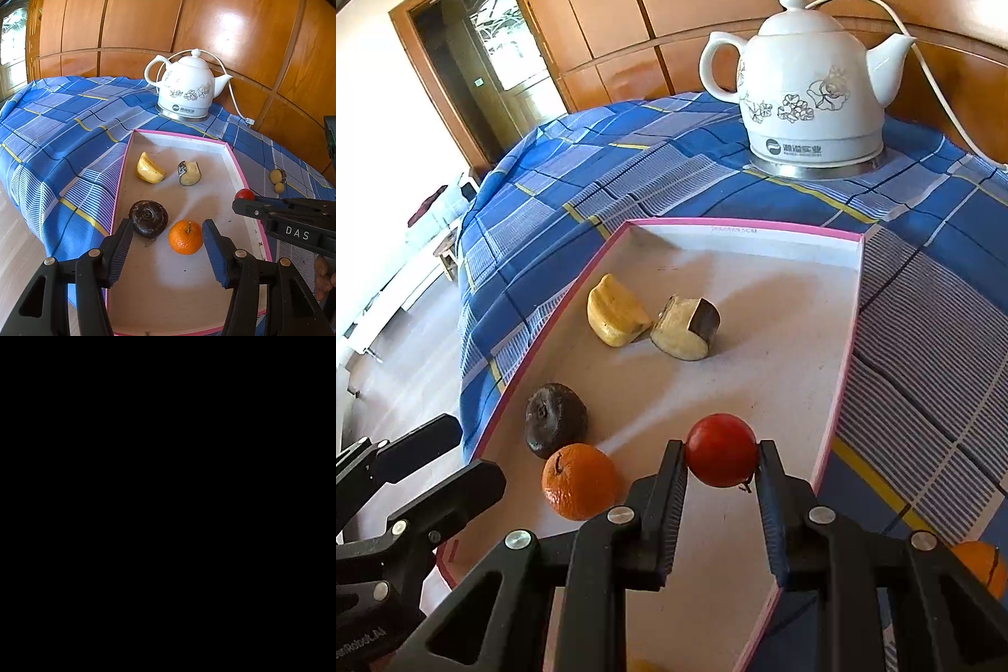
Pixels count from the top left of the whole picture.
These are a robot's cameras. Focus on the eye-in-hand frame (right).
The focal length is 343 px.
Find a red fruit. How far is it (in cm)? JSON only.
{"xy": [723, 458], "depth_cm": 10.8}
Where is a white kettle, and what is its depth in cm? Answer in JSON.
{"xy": [811, 88], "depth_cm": 21.4}
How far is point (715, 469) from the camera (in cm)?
10.8
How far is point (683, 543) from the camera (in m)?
0.148
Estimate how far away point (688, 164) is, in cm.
34.8
